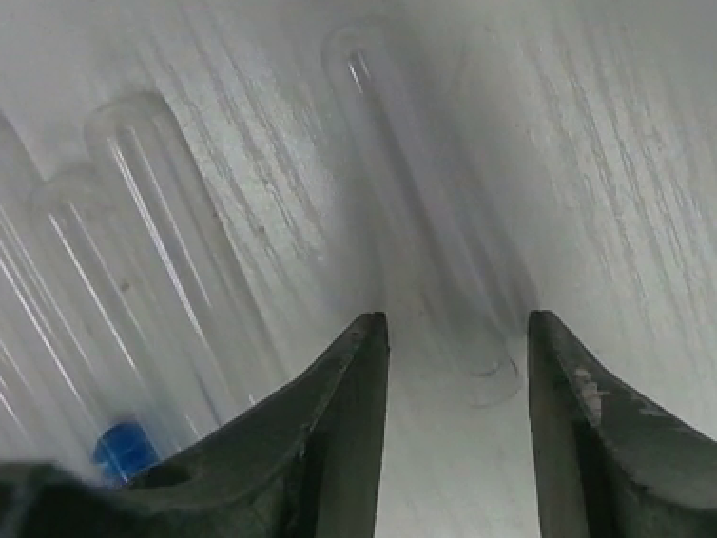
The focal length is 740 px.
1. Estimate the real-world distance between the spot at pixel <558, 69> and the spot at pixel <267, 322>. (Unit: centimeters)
7.6 centimeters
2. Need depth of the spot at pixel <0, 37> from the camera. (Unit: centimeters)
13.9 centimeters
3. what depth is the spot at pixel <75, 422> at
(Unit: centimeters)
16.5 centimeters
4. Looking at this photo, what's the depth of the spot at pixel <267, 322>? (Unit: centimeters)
15.4 centimeters
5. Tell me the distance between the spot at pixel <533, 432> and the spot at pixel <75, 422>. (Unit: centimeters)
9.5 centimeters
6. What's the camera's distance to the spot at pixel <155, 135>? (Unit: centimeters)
14.3 centimeters
